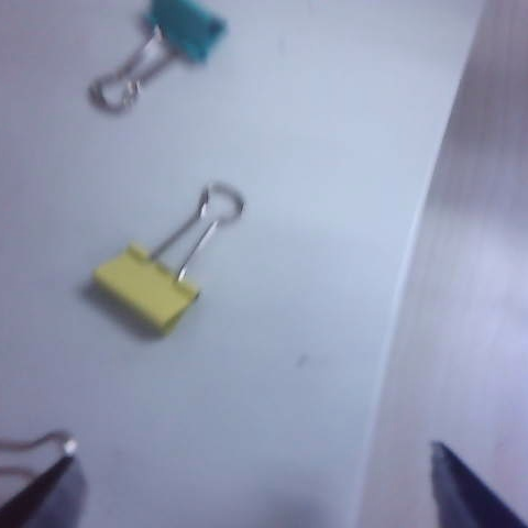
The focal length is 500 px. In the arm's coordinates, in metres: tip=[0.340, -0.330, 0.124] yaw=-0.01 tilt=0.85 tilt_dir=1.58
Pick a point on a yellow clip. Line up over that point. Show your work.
Yellow clip: pixel (146, 288)
Spot straight below the gripper: (268, 459)
Offset right in the picture ≈ -0.035 m
Offset up in the picture ≈ 0.044 m
Picture right, in the arm's axes = (cos(yaw), sin(yaw)) = (cos(-0.01), sin(-0.01)) = (1.000, -0.010)
Picture up, in the arm's axes = (-sin(yaw), cos(yaw)) = (0.010, 1.000)
Move = offset right × picture right + offset up × picture up = -0.035 × (1.000, -0.010) + 0.044 × (0.010, 1.000) = (-0.035, 0.044) m
Goal = tip + move = (0.340, -0.330) + (-0.035, 0.044) = (0.305, -0.286) m
Distance to move = √((-0.035)² + 0.044²) = 0.056 m
Lined up already (within 0.02 m)? 0.056 ≥ 0.02, so no
